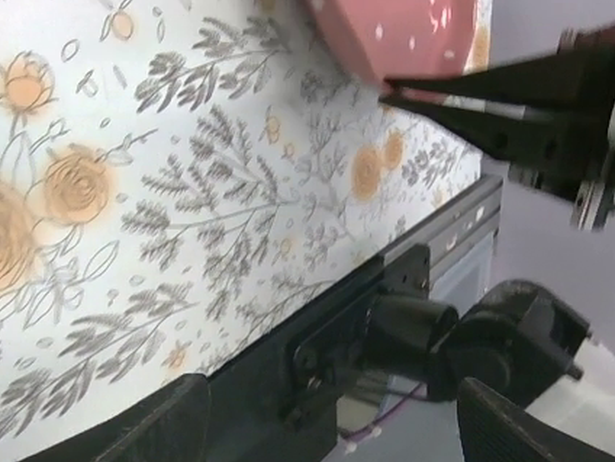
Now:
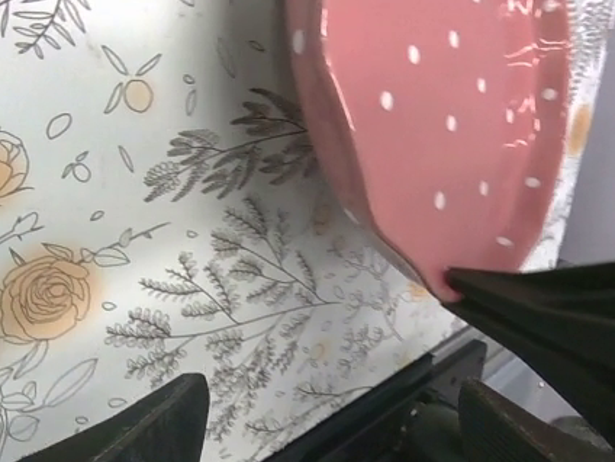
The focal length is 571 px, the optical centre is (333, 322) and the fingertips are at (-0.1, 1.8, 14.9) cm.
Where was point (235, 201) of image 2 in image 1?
[204, 112]
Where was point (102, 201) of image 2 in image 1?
[107, 110]
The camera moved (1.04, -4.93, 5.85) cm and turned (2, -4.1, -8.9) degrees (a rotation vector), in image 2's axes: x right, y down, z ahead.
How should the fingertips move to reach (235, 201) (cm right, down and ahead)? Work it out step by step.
In image 1: (204, 112)
Lens distortion: small
With the camera's turn undone = (204, 112) rotated by (-2, 4.1, 8.9) degrees = (279, 123)
Disparity in y = 123 - 201 = -78 px
Pixels from centre = 123 - 322 = -199 px
Depth = (focal length · move down - pixels from centre · move ahead) / disparity = (571 · (-4.93) - (-199) · 5.85) / (-78) = (-2815.03 - (-1164.15)) / (-78) = -1650.88 / (-78) = 21.2 cm
Right of the camera = (x - centre x) · depth / focal length = (235 - 333) · 21.2 / 571 = -3.6 cm
Down from the camera = (y - centre y) · depth / focal length = (201 - 322) · 21.2 / 571 = -4.5 cm
Offset = (right, down, depth) - fingertips = (-3.6, -4.5, 21.2) - (-0.1, 1.8, 14.9) = (-3.5, -6.3, 6.3) cm
Between the fingers? no
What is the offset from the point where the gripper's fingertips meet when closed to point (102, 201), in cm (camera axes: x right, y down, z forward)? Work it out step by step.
In image 1: (107, 110)
Lens distortion: small
With the camera's turn undone = (107, 110) rotated by (-2, 4.1, 8.9) degrees = (188, 109)
Disparity in y = 109 - 201 = -92 px
Pixels from centre = 109 - 322 = -213 px
Depth = (focal length · move down - pixels from centre · move ahead) / disparity = (571 · (-4.93) - (-213) · 5.85) / (-92) = (-2815.03 - (-1246.05)) / (-92) = -1568.98 / (-92) = 17.1 cm
Right of the camera = (x - centre x) · depth / focal length = (102 - 333) · 17.1 / 571 = -6.9 cm
Down from the camera = (y - centre y) · depth / focal length = (201 - 322) · 17.1 / 571 = -3.6 cm
Offset = (right, down, depth) - fingertips = (-6.9, -3.6, 17.1) - (-0.1, 1.8, 14.9) = (-6.8, -5.4, 2.2) cm
Between the fingers? no
